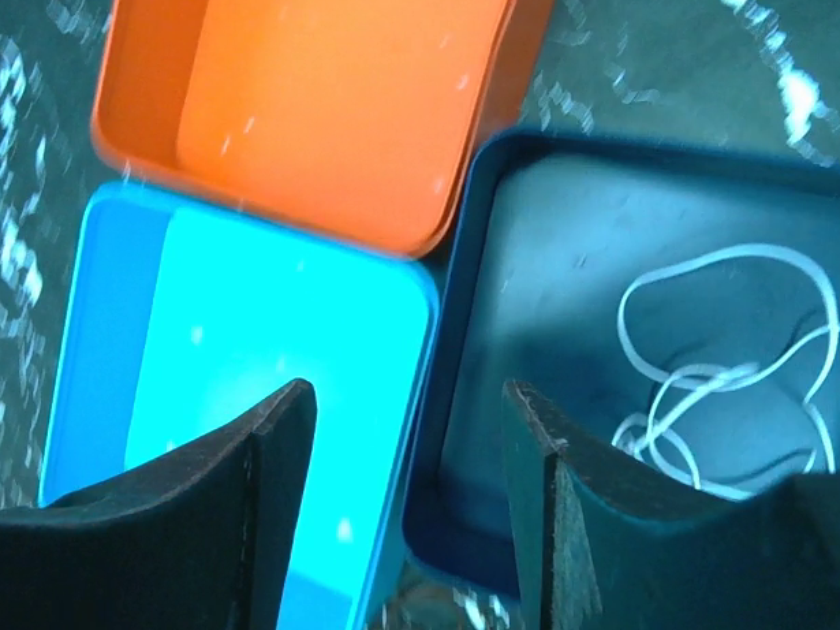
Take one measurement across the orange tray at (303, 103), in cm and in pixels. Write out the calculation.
Real span ~ 19.8 cm
Edge pixels: (92, 122), (512, 122)
Span in pixels = 512 - 92 = 420 px
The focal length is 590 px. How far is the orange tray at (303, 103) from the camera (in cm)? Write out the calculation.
Distance from the camera = focal length * real span / span in pixels = 590 * 19.8 / 420 = 27.8 cm
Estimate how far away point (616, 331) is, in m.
0.267
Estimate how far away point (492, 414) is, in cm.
28.7
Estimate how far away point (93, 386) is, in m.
0.316
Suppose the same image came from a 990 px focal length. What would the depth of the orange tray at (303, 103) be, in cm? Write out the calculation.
Distance from the camera = focal length * real span / span in pixels = 990 * 19.8 / 420 = 46.7 cm
